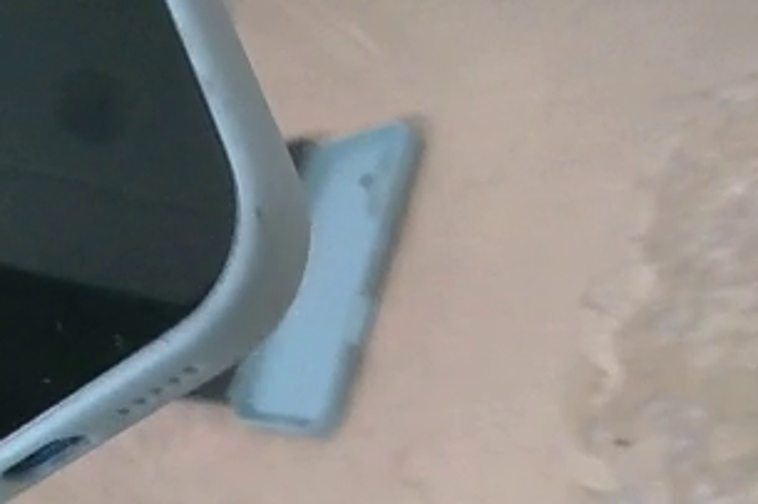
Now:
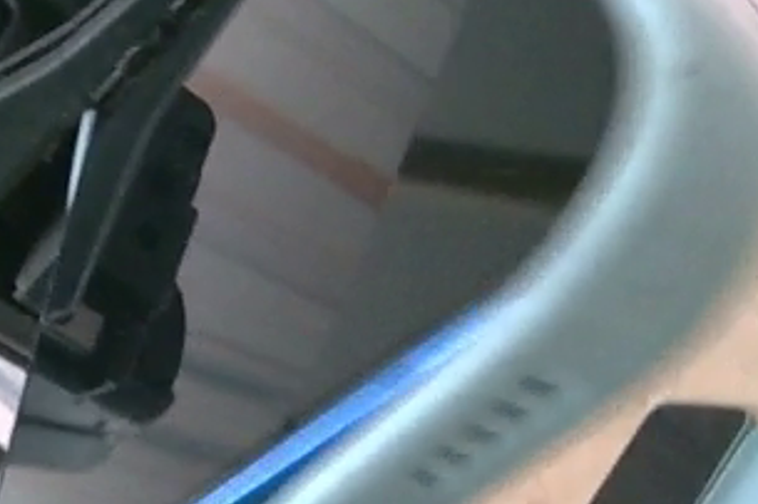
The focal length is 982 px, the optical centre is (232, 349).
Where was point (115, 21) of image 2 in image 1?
moved
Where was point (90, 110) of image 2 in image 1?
moved
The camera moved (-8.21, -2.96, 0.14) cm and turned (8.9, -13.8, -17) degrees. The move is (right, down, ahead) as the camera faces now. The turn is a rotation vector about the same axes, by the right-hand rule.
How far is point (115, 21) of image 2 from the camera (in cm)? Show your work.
Same point in image 1: it moved, so can't triangulate
Depth ≈ 14.0 cm
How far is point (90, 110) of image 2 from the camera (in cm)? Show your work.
Same point in image 1: it moved, so can't triangulate
Depth ≈ 15.0 cm
